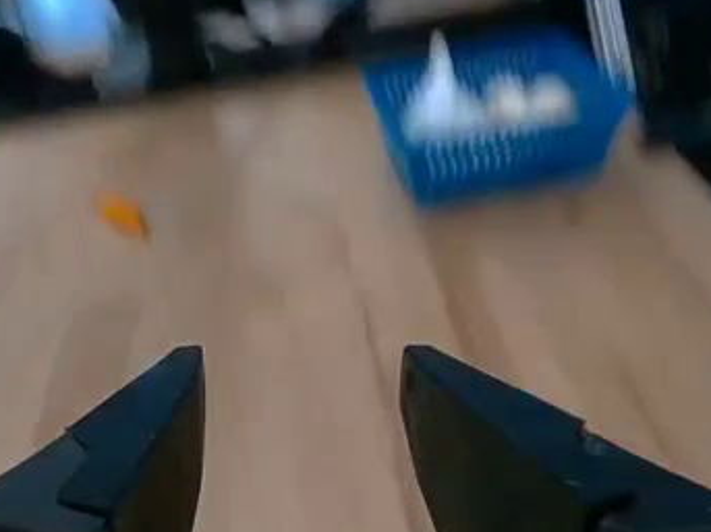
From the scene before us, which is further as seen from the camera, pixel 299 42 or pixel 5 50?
pixel 299 42

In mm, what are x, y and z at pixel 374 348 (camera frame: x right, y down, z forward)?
(9, 46, 378)

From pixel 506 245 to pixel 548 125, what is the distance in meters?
0.082

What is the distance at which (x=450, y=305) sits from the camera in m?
0.400

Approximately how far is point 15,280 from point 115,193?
10.9 centimetres

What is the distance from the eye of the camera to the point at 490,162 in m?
0.460

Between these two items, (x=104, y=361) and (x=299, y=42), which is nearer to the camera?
(x=104, y=361)

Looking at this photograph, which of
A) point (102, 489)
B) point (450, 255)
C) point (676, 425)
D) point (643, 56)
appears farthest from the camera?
point (643, 56)

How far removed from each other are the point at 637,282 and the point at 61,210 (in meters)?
0.400

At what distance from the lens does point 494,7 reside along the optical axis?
2.204 ft

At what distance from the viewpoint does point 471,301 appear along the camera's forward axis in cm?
40.0

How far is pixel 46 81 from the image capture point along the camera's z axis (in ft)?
2.127

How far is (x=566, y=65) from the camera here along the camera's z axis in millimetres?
507

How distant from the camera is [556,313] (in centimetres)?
38.9

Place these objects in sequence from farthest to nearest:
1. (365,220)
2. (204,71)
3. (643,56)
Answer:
(643,56) > (204,71) > (365,220)

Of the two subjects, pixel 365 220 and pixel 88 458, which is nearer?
pixel 88 458

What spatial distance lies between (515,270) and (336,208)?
12.9 cm

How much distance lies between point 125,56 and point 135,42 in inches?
1.68

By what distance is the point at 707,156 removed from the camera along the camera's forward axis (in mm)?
490

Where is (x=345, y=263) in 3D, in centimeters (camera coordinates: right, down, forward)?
(-0.8, -0.1, 43.2)

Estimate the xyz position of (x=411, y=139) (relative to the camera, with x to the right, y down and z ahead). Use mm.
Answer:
(33, -80, 436)

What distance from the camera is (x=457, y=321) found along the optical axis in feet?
1.277

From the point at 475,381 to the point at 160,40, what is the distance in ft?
1.961
